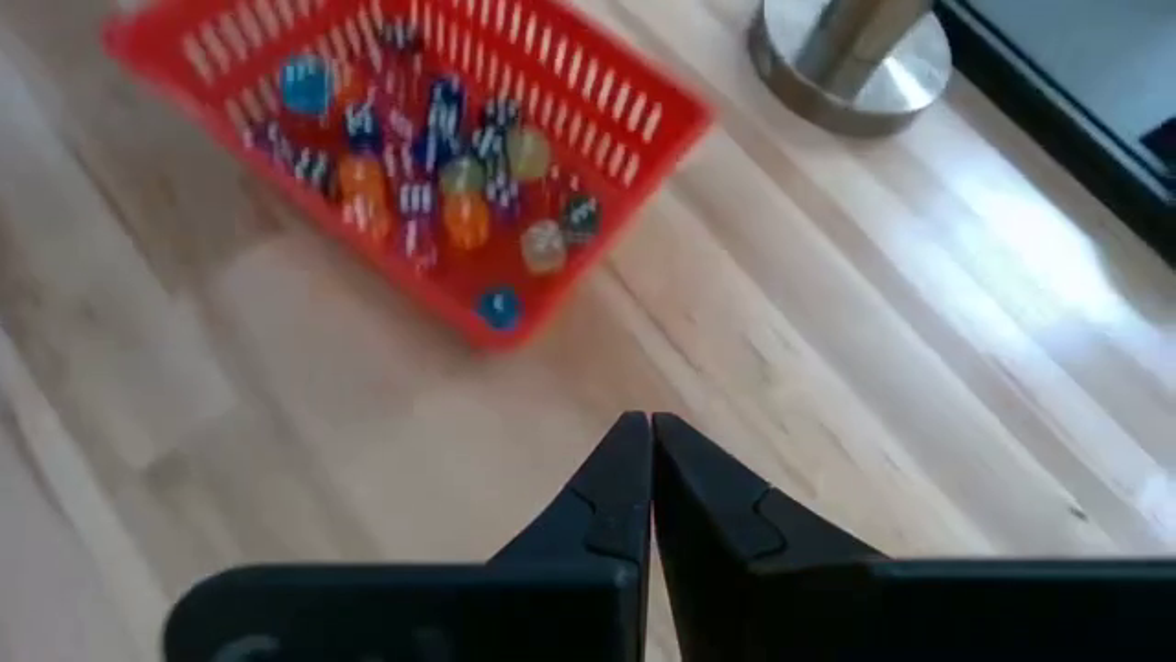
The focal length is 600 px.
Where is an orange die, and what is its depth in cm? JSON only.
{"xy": [467, 212], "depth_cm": 21.9}
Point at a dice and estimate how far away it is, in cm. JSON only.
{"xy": [544, 249], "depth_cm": 21.9}
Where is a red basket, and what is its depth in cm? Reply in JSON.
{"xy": [524, 48], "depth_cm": 22.3}
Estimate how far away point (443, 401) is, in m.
0.21
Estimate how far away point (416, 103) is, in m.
0.23
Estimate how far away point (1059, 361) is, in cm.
25.9
